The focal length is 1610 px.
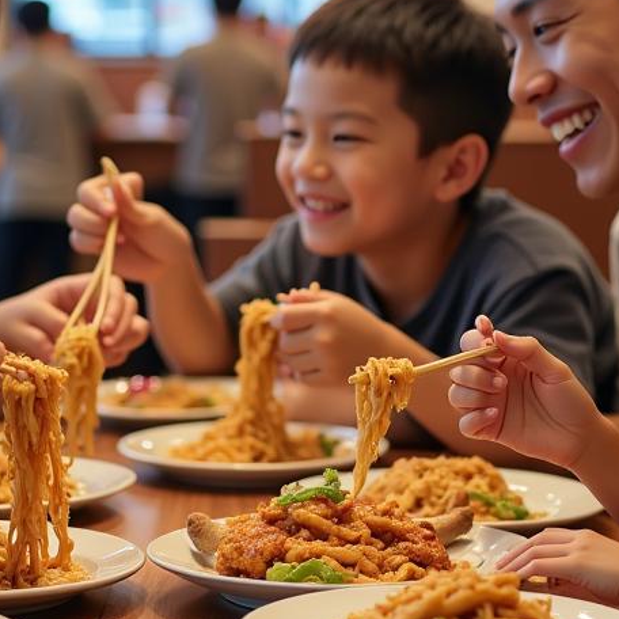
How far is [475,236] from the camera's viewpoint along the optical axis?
2461mm

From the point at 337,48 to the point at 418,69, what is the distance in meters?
0.13

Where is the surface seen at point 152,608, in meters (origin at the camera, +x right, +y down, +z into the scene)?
(-0.14, 0.26, 1.43)

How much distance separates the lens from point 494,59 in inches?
101

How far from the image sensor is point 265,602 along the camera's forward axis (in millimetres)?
1401

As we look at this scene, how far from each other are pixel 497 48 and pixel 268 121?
609 cm

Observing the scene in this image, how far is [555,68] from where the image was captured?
7.18ft

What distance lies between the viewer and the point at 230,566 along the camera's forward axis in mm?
1422

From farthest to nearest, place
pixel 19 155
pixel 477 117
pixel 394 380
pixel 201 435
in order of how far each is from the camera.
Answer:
pixel 19 155 > pixel 477 117 > pixel 201 435 > pixel 394 380

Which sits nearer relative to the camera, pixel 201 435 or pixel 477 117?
pixel 201 435

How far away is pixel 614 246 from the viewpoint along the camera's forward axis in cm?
244

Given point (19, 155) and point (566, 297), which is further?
point (19, 155)

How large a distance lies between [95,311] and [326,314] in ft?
1.19

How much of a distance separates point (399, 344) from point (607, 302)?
488mm

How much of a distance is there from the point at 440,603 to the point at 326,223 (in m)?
1.30

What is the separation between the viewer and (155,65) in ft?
37.5

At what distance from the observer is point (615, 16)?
85.1 inches

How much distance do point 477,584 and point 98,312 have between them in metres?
0.95

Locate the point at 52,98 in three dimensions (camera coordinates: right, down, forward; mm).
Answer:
(-1337, -1097, 8290)

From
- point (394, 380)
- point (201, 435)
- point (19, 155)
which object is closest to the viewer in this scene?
point (394, 380)

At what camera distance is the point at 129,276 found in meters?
2.56

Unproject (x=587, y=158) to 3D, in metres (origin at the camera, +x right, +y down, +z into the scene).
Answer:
(0.38, -0.21, 2.23)

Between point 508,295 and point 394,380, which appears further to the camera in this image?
point 508,295
